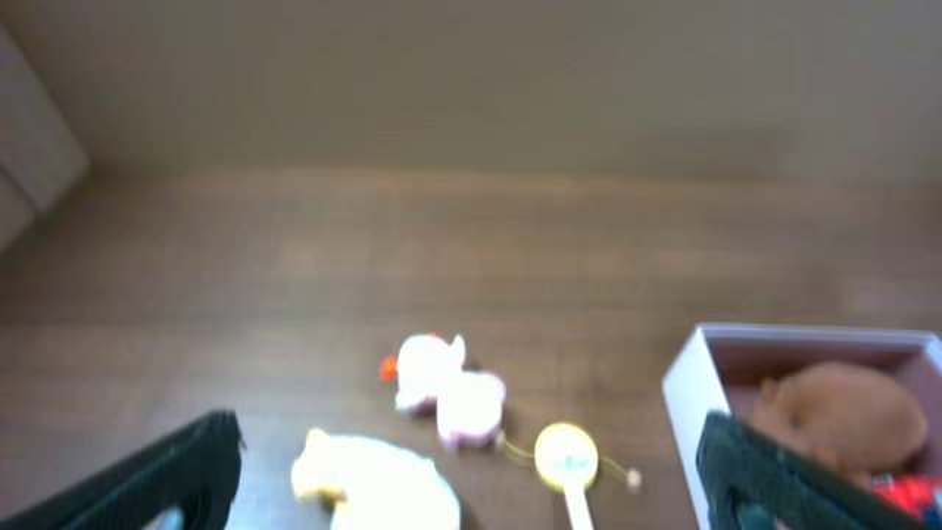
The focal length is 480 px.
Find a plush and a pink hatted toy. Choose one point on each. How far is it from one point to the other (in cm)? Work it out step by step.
Plush: pixel (839, 412), depth: about 34.3 cm
Pink hatted toy: pixel (465, 395), depth: about 37.0 cm
Difference in the image plane: about 27.1 cm
Depth difference = 37.0 - 34.3 = 2.7 cm
Total distance = sqrt(difference in the image plane^2 + depth difference^2) = sqrt(27.1^2 + 2.7^2) = 27.2 cm
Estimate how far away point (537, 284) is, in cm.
52.8
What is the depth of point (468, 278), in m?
0.532
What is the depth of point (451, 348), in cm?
42.7
